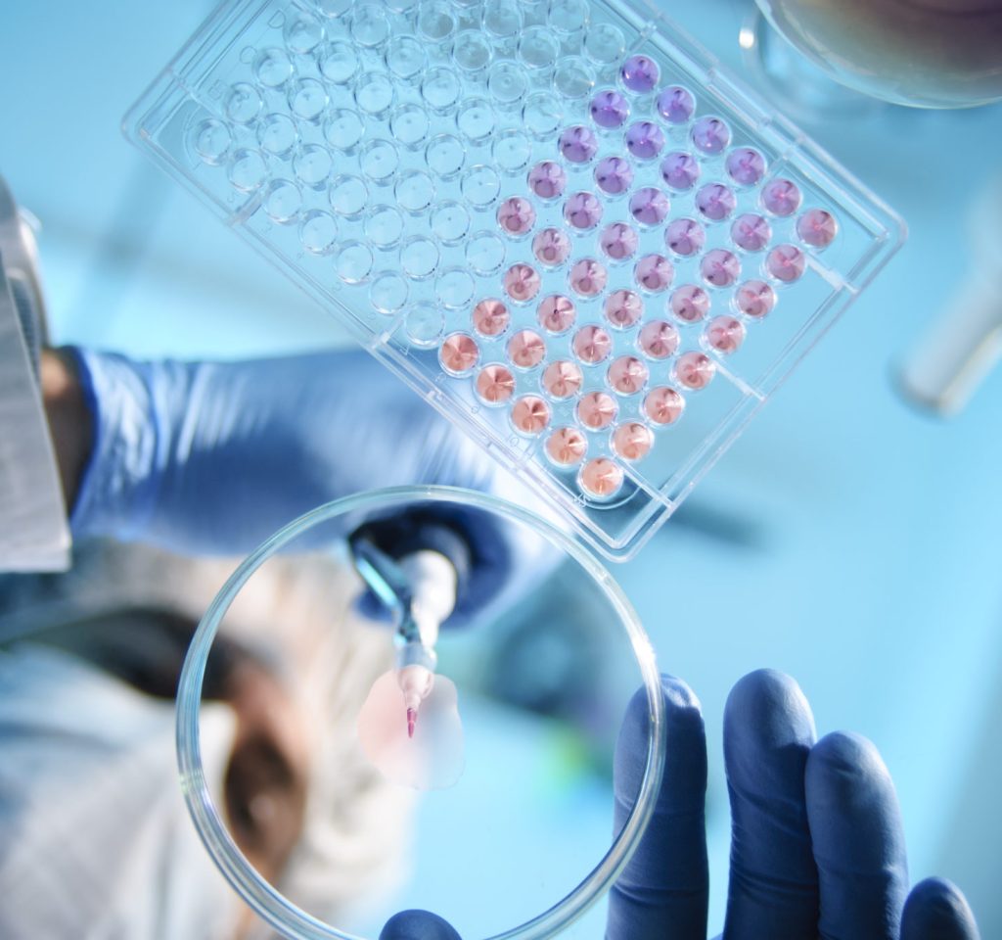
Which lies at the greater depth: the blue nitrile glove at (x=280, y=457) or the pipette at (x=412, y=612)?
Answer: The blue nitrile glove.
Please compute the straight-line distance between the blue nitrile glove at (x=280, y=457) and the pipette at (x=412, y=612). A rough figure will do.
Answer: Roughly 112 mm in a straight line.
